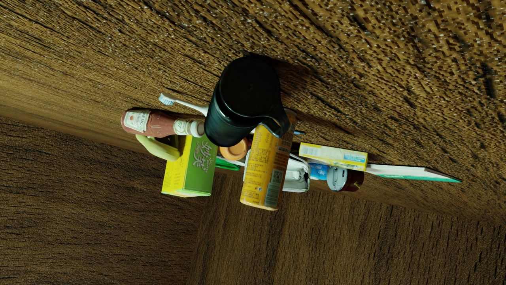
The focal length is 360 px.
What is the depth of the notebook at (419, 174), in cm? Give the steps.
Edges: (367, 172), (456, 178)
Real size ~ 21.2 cm
Apparent size = sqrt((456 - 367)**2 + (178 - 172)**2) = 89 px
Depth = focal length * real size / apparent size = 360 * 21.2 / 89 = 85.8 cm
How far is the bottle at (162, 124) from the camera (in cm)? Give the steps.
Edges: (121, 119), (204, 129)
Real size ~ 17.5 cm
Apparent size = sqrt((204 - 121)**2 + (129 - 119)**2) = 84 px
Depth = focal length * real size / apparent size = 360 * 17.5 / 84 = 75.0 cm
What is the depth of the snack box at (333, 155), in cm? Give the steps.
Edges: (298, 151), (367, 162)
Real size ~ 14.9 cm
Apparent size = sqrt((367 - 298)**2 + (162 - 151)**2) = 70 px
Depth = focal length * real size / apparent size = 360 * 14.9 / 70 = 76.6 cm
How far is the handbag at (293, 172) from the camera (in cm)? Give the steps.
Edges: (244, 167), (310, 174)
Real size ~ 15.5 cm
Apparent size = sqrt((310 - 244)**2 + (174 - 167)**2) = 66 px
Depth = focal length * real size / apparent size = 360 * 15.5 / 66 = 84.5 cm
